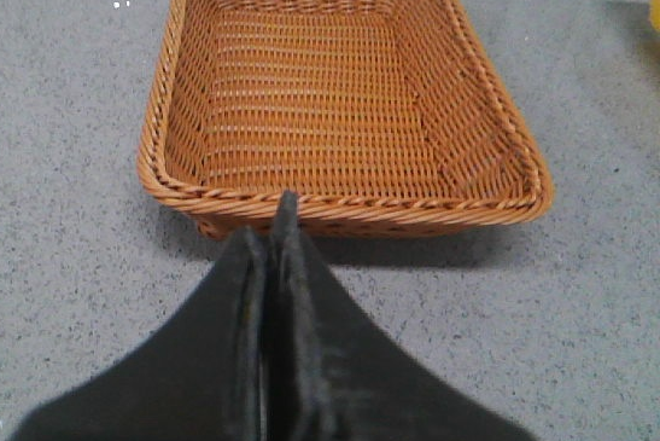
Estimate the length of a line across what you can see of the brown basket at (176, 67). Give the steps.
Real size ≈ 24.3 cm
Edge pixels: (151, 89), (504, 89)
Size in the image = 504 - 151 = 353 px
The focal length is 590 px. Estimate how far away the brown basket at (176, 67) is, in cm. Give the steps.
Depth = focal length · real size / size in the image = 590 · 24.3 / 353 = 40.6 cm
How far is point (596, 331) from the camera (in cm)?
35.3
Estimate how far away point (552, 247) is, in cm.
39.9
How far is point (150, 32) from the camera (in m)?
0.557
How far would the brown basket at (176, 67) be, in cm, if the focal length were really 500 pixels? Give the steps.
Depth = focal length · real size / size in the image = 500 · 24.3 / 353 = 34.4 cm
